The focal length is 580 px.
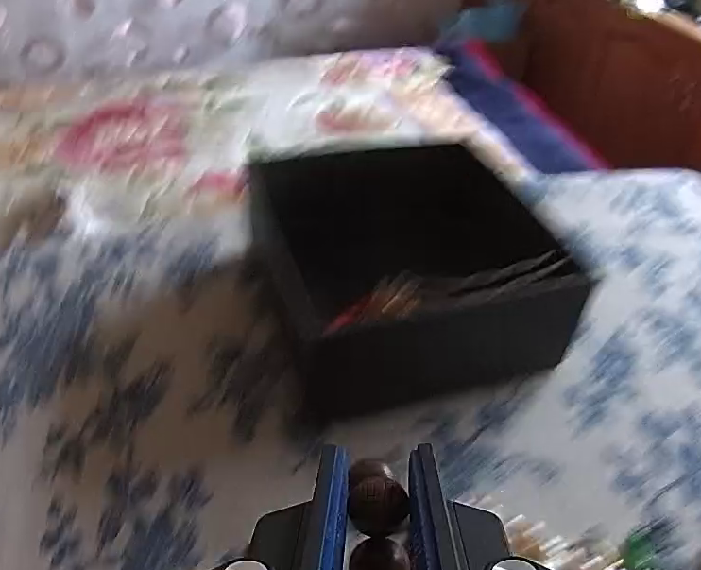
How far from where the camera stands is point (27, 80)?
172.0 centimetres

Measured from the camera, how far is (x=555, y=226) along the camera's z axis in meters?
0.255

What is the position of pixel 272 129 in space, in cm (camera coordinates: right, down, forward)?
(-14.9, -29.5, 107.6)

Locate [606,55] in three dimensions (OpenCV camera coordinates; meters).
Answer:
(0.754, -0.697, 1.522)

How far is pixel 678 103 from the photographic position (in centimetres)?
132.3

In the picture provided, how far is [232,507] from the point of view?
0.658 feet

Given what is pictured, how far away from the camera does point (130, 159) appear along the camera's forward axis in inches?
38.28

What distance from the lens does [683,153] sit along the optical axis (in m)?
1.353

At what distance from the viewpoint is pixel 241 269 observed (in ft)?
0.998

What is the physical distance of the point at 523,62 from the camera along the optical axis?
183.9 centimetres

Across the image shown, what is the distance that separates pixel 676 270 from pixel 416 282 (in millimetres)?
181

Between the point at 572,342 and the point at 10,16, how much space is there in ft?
6.634

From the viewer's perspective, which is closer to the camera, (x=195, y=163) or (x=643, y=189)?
(x=643, y=189)

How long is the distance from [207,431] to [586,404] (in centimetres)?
16.7

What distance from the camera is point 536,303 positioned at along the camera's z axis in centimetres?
22.1

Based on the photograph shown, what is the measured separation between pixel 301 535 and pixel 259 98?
1193 mm

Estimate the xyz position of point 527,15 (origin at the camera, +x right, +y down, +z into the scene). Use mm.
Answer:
(598, -939, 1793)

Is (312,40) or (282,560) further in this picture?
(312,40)

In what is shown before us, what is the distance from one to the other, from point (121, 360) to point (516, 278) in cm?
19.1

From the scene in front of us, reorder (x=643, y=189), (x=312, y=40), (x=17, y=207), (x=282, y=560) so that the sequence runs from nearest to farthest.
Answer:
(x=282, y=560), (x=643, y=189), (x=17, y=207), (x=312, y=40)

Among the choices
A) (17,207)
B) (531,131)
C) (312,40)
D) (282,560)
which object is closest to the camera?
(282,560)

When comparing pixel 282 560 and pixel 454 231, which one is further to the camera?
pixel 454 231

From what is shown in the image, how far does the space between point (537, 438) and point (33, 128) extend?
119.3 cm
